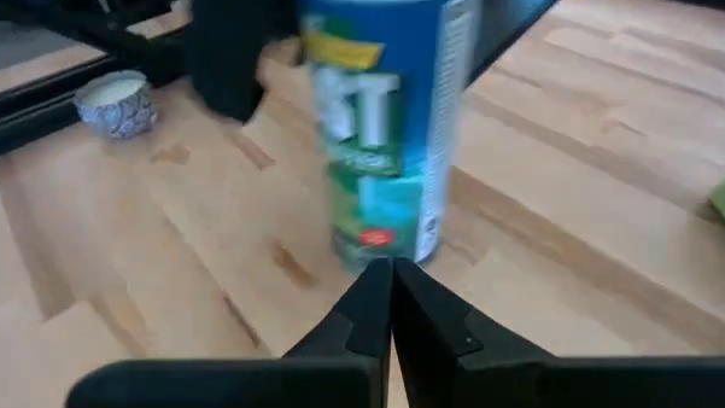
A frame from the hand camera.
Query: If you stretched a string from pixel [258, 287] straight to pixel [202, 331], how long would it be?
Result: My estimate is 1.5 inches.
Query: If you stretched a string from pixel [547, 88] straight to pixel [600, 137], how long would it be?
Result: My estimate is 2.9 inches.
Query: If you stretched a string from pixel [63, 98] straight to pixel [284, 182], how long would it be?
Result: My estimate is 9.4 inches.
Query: Estimate the camera's range to pixel [284, 182].
Result: 11.3 inches.
Query: Need to know how much deeper pixel [63, 98] is than pixel [202, 331].
Result: I'd say 5.5 inches.
